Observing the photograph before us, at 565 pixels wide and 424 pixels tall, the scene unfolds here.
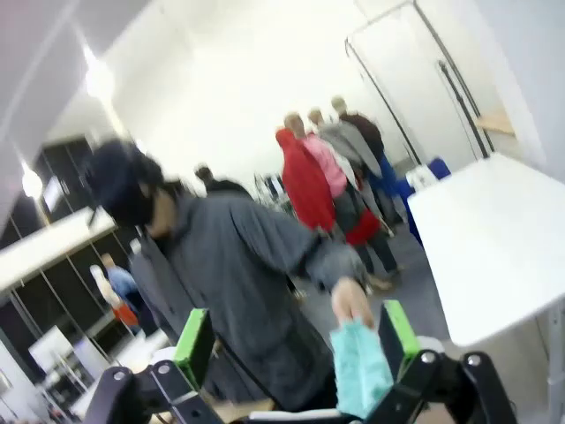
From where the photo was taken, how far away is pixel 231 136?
18.022ft

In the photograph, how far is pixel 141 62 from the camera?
522.5 centimetres

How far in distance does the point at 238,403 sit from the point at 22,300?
636.2cm

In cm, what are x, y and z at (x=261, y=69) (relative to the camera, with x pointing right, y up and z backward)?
(-37.2, 254.4, -496.4)

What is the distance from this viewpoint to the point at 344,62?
4694 mm

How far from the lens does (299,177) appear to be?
7.913 feet

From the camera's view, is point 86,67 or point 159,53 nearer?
point 86,67

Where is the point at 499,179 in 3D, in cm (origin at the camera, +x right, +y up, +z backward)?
(93.1, 17.3, -114.6)

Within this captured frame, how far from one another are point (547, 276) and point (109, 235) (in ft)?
24.797

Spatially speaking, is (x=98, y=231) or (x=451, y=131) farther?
(x=98, y=231)

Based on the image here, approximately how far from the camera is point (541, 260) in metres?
0.623

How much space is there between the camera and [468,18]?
3.489 feet

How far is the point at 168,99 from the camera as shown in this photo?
17.818 feet

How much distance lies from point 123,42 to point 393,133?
5.395 m

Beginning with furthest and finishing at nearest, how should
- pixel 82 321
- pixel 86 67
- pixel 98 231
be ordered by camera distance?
pixel 98 231 → pixel 82 321 → pixel 86 67

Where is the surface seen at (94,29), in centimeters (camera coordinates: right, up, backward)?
(-94.6, 95.3, -118.6)

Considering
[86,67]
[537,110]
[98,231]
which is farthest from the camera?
[98,231]

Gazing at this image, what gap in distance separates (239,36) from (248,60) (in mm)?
472

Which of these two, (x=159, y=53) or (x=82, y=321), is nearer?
(x=159, y=53)

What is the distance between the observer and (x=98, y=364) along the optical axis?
13.423ft

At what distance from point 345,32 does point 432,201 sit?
428.8 cm

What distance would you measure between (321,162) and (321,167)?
41mm

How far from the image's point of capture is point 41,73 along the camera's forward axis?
1199 millimetres
